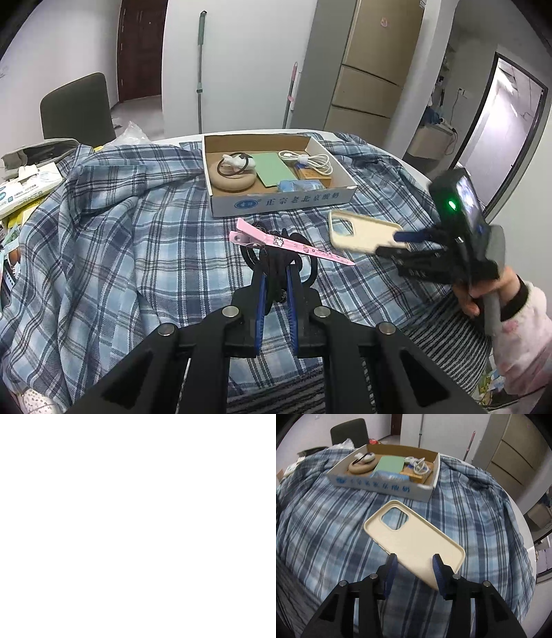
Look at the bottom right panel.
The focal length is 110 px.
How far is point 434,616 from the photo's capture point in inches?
4.02

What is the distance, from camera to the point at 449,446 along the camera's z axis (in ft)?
3.02

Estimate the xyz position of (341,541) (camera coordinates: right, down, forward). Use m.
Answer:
(-0.108, 0.019, 0.133)

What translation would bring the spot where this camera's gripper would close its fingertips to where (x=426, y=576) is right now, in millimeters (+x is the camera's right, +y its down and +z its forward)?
(16, 26, -1)

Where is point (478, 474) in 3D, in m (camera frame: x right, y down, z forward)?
(0.167, -0.139, 0.208)

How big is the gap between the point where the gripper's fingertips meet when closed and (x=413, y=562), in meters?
0.01

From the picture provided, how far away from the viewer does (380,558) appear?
133 mm

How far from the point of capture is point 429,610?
106mm

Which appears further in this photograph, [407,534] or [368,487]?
[368,487]

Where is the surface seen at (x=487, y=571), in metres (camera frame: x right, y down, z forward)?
(0.127, 0.073, 0.137)

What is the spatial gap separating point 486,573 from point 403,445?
1470mm

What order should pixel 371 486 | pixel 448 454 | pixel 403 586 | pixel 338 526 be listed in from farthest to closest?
pixel 448 454 → pixel 371 486 → pixel 338 526 → pixel 403 586

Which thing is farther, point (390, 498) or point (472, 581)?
point (390, 498)

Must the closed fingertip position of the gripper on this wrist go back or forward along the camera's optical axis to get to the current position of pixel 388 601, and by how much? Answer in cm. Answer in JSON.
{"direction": "back", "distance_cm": 2.2}

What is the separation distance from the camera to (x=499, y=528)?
0.524 feet

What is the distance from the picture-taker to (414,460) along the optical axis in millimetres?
203

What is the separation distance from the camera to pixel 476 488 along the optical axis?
23.9cm

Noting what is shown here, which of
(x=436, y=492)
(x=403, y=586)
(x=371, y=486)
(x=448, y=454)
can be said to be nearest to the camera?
(x=403, y=586)

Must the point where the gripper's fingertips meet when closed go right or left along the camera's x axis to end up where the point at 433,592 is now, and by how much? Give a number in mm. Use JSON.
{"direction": "right", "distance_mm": 25}

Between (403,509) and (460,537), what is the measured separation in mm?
105

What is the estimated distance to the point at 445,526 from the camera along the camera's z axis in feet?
0.56

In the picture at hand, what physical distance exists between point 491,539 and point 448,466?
23.2 centimetres

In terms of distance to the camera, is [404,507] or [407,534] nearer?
[407,534]

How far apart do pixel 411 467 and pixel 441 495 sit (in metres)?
0.10

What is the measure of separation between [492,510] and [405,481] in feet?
0.61

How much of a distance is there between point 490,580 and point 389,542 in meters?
0.18

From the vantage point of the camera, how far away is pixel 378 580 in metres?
0.07
